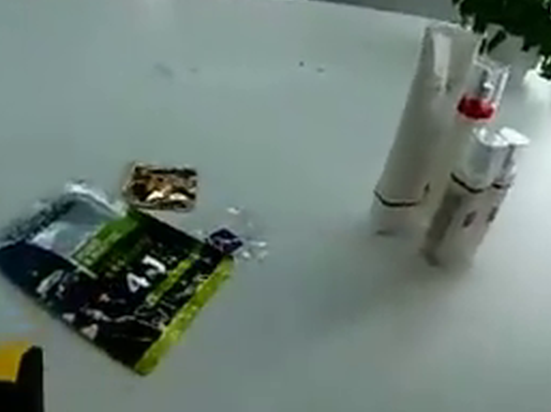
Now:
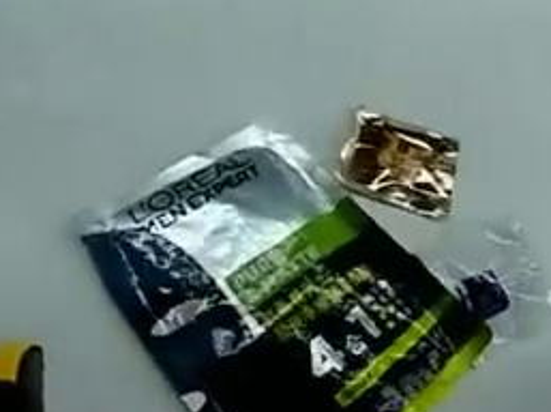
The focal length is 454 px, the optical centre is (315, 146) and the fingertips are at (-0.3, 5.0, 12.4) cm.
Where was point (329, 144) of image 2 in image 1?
[116, 184]
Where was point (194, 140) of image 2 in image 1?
[34, 193]
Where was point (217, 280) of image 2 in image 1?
[67, 258]
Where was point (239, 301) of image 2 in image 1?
[82, 266]
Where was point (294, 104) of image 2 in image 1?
[90, 165]
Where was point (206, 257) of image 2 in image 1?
[58, 248]
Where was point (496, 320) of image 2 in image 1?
[235, 252]
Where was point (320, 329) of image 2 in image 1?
[130, 269]
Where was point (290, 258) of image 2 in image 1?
[104, 240]
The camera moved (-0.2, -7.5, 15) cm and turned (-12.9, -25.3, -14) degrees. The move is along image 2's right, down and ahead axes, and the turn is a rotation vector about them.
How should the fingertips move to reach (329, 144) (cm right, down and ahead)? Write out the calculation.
Match in image 1: (116, 184)
Lens distortion: significant, but it mostly cancels in the depth
With the camera's turn undone = (116, 184) rotated by (12.9, 25.3, 14) degrees = (335, 59)
Disparity in y = 59 - 144 = -85 px
Pixels from centre = 59 - 146 = -87 px
Depth = (focal length × move down - pixels from centre × move ahead) / disparity = (454 × (-7.5) - (-87) × 15) / (-85) = (-3405 - (-1305)) / (-85) = -2100 / (-85) = 24.7 cm
Right of the camera = (x - centre x) × depth / focal length = (329 - 315) × 24.7 / 454 = 0.8 cm
Down from the camera = (y - centre y) × depth / focal length = (144 - 146) × 24.7 / 454 = -0.1 cm
Offset = (right, down, depth) - fingertips = (0.8, -0.1, 24.7) - (-0.3, 5.0, 12.4) = (1.1, -5.1, 12.3) cm
Would the fingertips close on that exact spot? no
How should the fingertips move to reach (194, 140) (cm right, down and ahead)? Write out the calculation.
Match in image 1: (34, 193)
Lens distortion: significant, but it mostly cancels in the depth
With the camera's turn undone = (34, 193) rotated by (12.9, 25.3, 14) degrees = (270, 53)
Disparity in y = 53 - 140 = -87 px
Pixels from centre = 53 - 146 = -93 px
Depth = (focal length × move down - pixels from centre × move ahead) / disparity = (454 × (-7.5) - (-93) × 15) / (-87) = (-3405 - (-1395)) / (-87) = -2010 / (-87) = 23.1 cm
Right of the camera ≈ -6.3 cm
Down from the camera ≈ -0.3 cm
Offset = (right, down, depth) - fingertips = (-6.3, -0.3, 23.1) - (-0.3, 5.0, 12.4) = (-6.0, -5.3, 10.7) cm
Would the fingertips close on that exact spot? no
